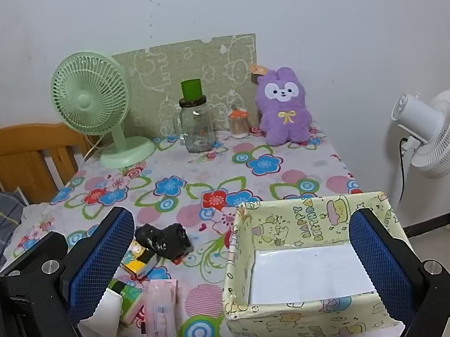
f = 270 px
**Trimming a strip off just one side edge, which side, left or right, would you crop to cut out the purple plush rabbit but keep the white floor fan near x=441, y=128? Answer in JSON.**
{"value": "left"}

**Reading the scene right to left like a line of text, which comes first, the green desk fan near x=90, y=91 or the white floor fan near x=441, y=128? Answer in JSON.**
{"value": "the white floor fan"}

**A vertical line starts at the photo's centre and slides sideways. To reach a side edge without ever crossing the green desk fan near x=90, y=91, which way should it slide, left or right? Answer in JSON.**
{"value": "right"}

